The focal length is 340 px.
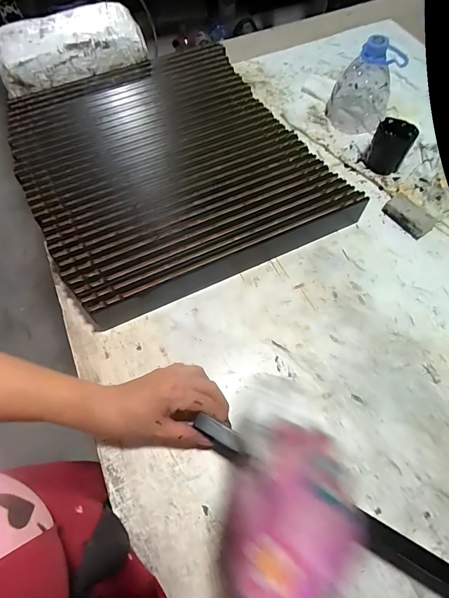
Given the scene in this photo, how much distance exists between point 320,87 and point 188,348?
0.58 m

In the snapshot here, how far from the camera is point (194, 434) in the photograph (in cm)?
34.6

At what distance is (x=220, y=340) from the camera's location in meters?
0.44

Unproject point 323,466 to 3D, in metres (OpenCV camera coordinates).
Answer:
(0.072, 0.121, 0.249)

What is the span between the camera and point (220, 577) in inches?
12.82

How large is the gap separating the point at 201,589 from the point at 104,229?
410mm

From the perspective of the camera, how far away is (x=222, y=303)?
0.46m

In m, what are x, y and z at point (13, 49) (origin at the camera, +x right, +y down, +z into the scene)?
(-0.348, -0.412, 0.569)

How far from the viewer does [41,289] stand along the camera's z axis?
1.51 metres

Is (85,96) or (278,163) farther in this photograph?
(85,96)

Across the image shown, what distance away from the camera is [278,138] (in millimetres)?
532

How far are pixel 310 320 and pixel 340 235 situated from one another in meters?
0.15

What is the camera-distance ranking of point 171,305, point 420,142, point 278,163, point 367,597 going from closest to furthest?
point 367,597 < point 171,305 < point 278,163 < point 420,142

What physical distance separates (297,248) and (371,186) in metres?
0.18

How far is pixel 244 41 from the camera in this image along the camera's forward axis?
0.76m

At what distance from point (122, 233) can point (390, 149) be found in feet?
1.38

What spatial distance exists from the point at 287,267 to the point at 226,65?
411 mm

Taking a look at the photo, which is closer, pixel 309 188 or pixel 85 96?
pixel 309 188

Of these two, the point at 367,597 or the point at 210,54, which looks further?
the point at 210,54

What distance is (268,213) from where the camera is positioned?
0.47 metres

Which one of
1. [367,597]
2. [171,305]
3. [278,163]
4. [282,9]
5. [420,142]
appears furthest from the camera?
[282,9]

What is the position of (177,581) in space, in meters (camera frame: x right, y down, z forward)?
(-0.044, 0.268, 0.327)

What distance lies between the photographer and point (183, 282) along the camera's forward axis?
43.4 centimetres
